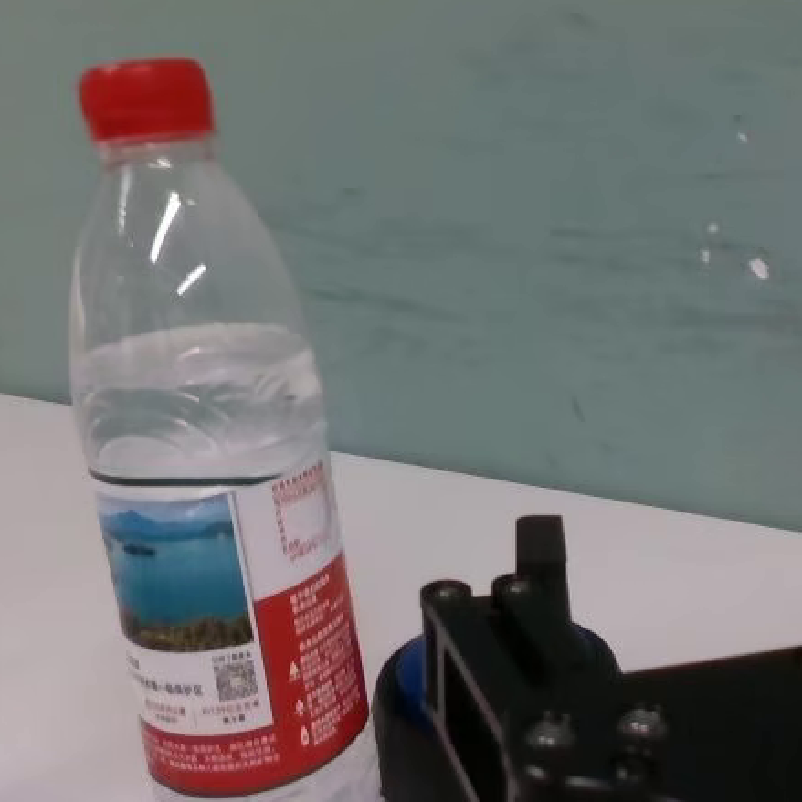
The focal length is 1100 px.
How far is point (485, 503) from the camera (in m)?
0.59
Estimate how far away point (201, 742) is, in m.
0.29
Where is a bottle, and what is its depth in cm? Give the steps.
Location: (192, 368)
Endpoints: (86, 456), (325, 420)
Span in the image = sqrt((325 - 86)**2 + (456 - 420)**2) = 242 px
Real span ~ 6.1 cm
Distance from the camera = focal length * real span / span in the image = 1100 * 6.1 / 242 = 27.7 cm
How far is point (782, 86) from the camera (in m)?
0.47
